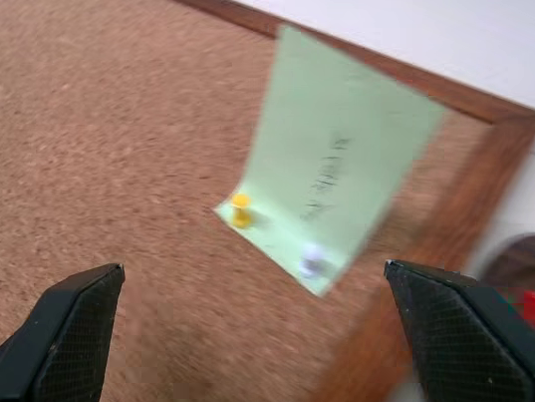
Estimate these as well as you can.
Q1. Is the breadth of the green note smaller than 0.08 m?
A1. Yes

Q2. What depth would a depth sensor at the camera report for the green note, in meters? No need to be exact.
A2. 0.12 m

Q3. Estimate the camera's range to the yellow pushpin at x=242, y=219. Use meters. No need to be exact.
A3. 0.15 m

